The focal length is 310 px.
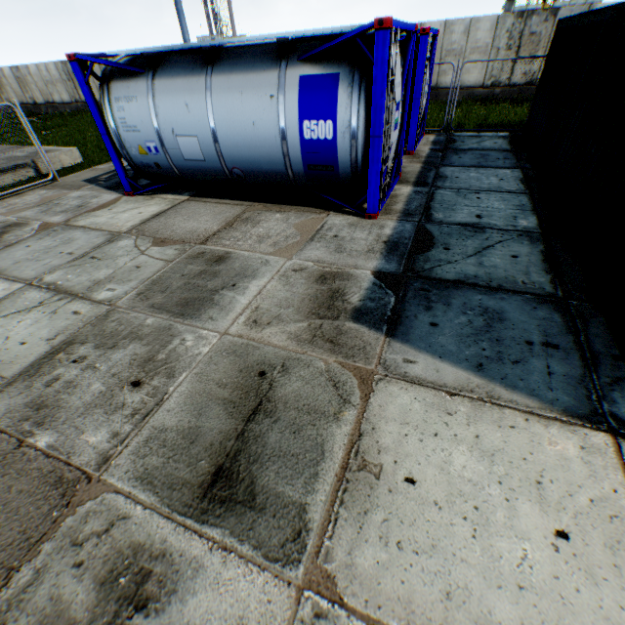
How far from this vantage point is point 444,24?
16188 mm

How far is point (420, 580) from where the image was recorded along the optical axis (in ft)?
6.65

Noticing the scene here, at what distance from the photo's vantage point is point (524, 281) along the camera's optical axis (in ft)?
14.6

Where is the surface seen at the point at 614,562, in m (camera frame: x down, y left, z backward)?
(1.63, -1.97, -2.04)

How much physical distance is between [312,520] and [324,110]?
6.07 metres

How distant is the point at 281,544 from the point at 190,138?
297 inches

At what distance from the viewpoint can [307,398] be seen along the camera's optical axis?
124 inches

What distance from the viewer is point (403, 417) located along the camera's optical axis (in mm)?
2928

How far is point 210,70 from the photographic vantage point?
613cm

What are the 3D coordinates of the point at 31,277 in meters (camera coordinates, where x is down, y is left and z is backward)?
(-0.60, 4.87, -5.43)

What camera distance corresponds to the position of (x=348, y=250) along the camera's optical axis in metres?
5.46

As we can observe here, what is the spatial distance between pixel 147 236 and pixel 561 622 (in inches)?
295

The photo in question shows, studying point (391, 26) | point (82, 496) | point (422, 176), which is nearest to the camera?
point (82, 496)

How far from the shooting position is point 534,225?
5754 mm

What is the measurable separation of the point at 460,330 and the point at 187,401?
320 centimetres

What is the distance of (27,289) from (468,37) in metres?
21.8

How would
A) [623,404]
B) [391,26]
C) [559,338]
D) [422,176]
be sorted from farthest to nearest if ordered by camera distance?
[422,176] > [391,26] > [559,338] > [623,404]

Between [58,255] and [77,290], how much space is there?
1715 mm

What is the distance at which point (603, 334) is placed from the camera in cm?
357

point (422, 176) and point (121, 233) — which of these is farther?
point (422, 176)

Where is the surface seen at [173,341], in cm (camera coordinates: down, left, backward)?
(36, 176, -394)

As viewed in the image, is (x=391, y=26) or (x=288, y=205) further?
(x=288, y=205)

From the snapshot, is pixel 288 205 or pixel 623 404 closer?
pixel 623 404
